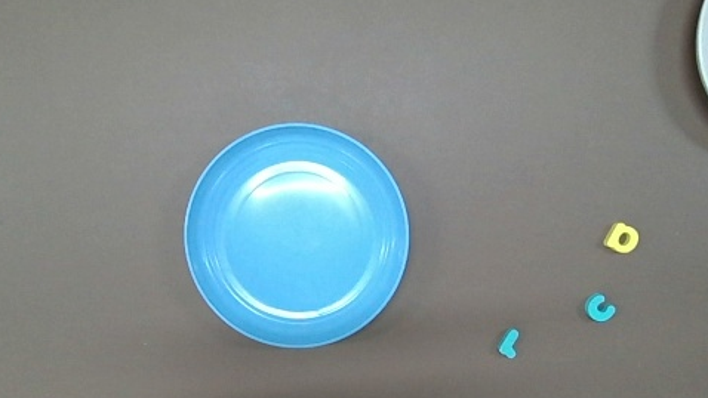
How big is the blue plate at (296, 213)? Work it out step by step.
Real size: about 19.6 cm
Edge pixels: (185, 235), (408, 235)
Size in the image = 408 - 185 = 223 px
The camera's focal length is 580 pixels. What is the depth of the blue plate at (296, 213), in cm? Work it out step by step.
Distance from the camera = focal length * real size / size in the image = 580 * 19.6 / 223 = 51.0 cm
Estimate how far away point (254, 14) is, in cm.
50.6
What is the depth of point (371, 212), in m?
0.518
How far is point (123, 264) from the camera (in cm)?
53.6
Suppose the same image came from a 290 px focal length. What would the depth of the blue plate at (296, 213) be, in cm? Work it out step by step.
Distance from the camera = focal length * real size / size in the image = 290 * 19.6 / 223 = 25.5 cm
